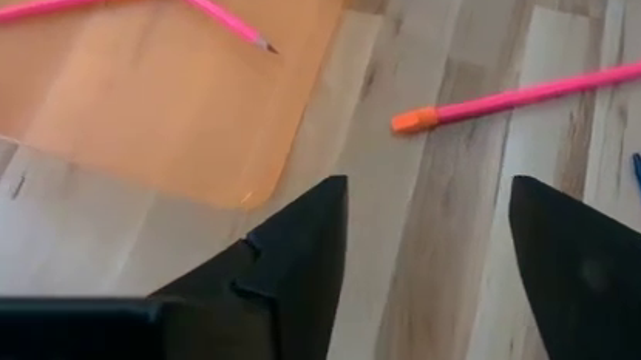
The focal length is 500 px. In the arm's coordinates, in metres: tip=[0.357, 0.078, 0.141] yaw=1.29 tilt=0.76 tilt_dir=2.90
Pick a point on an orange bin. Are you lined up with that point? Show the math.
Orange bin: pixel (122, 85)
Going straight down, the gripper lands at: (425, 275)
Gap right in the image ≈ -0.174 m
Gap up in the image ≈ 0.105 m
Image right, in the arm's axes = (cos(yaw), sin(yaw)) = (cos(1.29), sin(1.29)) = (0.277, 0.961)
Image up, in the arm's axes = (-sin(yaw), cos(yaw)) = (-0.961, 0.277)
Move = gap right × image right + gap up × image up = -0.174 × (0.277, 0.961) + 0.105 × (-0.961, 0.277) = (-0.149, -0.138) m
Target = tip + move = (0.357, 0.078) + (-0.149, -0.138) = (0.208, -0.060) m
Distance to move = √((-0.149)² + (-0.138)²) = 0.203 m
Lined up (within 0.02 m)? 0.203 ≥ 0.02, so no
